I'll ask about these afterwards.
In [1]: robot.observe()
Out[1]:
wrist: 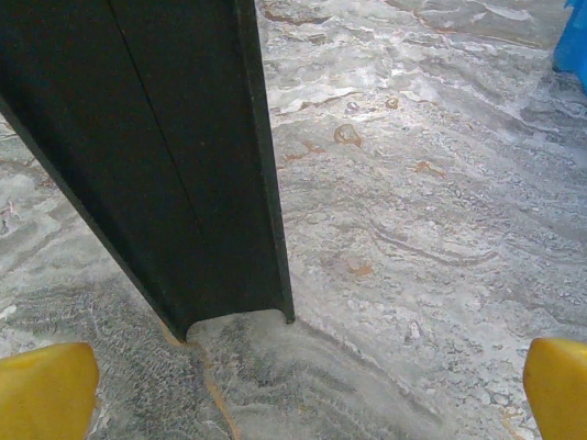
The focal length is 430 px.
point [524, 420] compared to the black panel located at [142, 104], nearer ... black panel located at [142, 104]
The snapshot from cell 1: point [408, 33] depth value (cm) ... 26.2
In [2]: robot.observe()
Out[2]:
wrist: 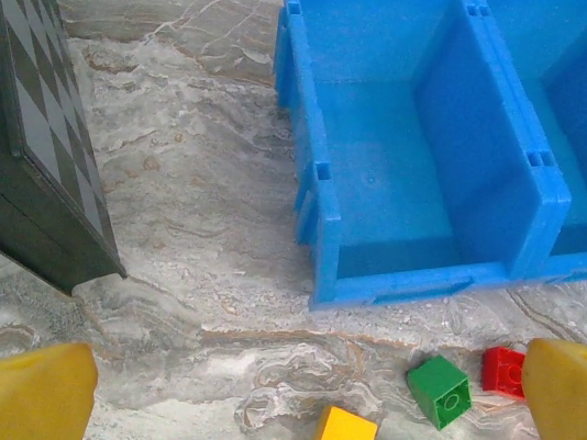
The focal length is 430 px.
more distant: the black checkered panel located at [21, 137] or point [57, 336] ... point [57, 336]
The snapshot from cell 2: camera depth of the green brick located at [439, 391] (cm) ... 29.5
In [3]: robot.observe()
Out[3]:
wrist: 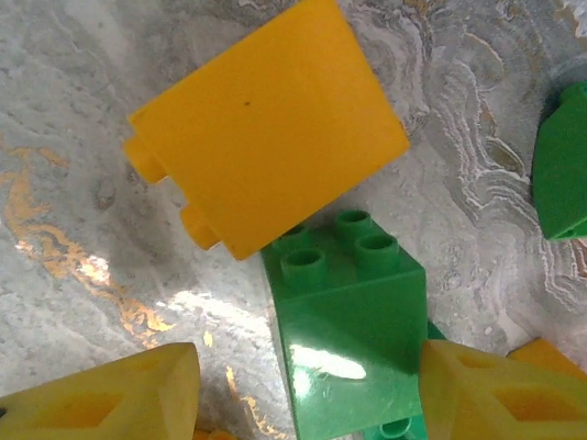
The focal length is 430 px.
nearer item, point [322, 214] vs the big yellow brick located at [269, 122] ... big yellow brick located at [269, 122]
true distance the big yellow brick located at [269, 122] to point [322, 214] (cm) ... 4.6
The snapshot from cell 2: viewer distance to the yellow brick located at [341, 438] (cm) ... 27.5
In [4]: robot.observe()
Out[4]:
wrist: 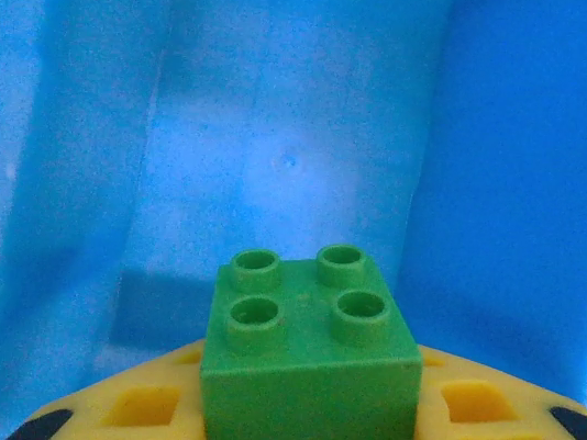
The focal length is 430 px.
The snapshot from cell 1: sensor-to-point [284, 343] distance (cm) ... 15.6
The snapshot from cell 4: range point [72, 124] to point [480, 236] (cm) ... 13.3
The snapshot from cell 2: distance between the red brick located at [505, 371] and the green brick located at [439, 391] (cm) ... 5.8
